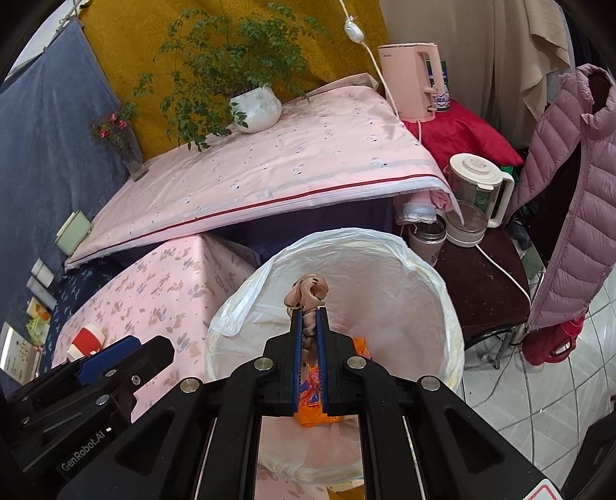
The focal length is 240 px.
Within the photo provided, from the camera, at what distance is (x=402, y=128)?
1.314 feet

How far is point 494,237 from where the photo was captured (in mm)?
516

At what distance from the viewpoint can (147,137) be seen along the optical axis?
904 mm

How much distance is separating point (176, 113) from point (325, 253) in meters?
0.599

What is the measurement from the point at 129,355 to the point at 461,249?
2.169 feet

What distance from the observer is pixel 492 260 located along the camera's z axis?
18.88 inches

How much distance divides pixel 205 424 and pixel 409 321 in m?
0.277

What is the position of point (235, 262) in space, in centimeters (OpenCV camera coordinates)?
(-16.4, 0.8, 50.8)

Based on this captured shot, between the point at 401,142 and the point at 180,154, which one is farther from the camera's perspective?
the point at 180,154

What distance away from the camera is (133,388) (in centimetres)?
8.0

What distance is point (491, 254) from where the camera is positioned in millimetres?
490

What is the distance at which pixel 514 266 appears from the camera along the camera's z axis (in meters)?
0.448

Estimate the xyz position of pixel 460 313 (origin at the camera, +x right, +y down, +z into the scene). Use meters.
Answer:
(0.332, 0.121, 0.440)

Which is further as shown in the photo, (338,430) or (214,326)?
(338,430)

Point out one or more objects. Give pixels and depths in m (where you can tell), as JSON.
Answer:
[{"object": "glass jug", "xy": [477, 189]}, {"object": "pink spotted scrunchie", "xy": [308, 294], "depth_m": 0.123}, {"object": "dark stool", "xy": [485, 277], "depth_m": 0.464}, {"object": "pink kettle", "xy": [412, 81], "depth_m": 0.464}, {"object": "orange bag", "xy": [316, 400]}, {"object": "hanging mauve padded jacket", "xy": [570, 215]}]

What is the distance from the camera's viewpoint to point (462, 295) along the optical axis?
1.514 ft

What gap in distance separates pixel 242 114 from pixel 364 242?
1.874 feet

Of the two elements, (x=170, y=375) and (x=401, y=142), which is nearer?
(x=170, y=375)
